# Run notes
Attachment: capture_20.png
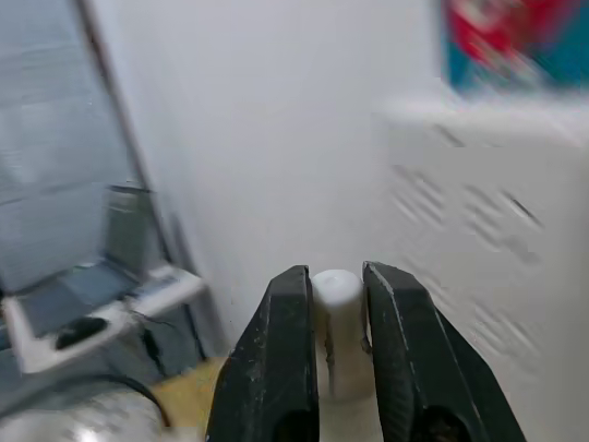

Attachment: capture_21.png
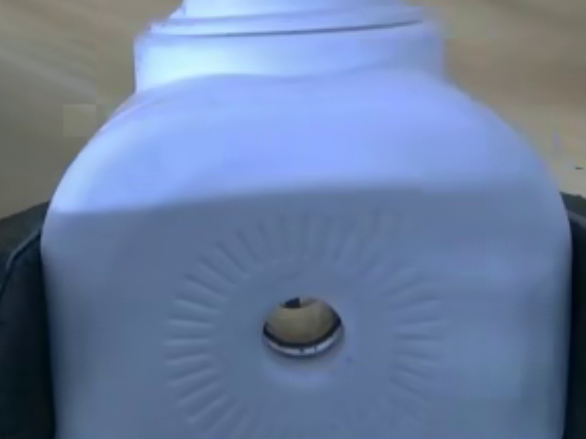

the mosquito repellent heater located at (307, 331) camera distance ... 0.088 m
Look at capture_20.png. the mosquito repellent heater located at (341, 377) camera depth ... 0.093 m
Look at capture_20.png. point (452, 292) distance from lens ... 0.160 m
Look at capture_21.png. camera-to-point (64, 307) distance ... 0.083 m
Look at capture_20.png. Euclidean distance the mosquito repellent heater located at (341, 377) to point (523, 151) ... 0.078 m
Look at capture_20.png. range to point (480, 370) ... 0.065 m
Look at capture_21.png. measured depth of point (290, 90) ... 0.080 m
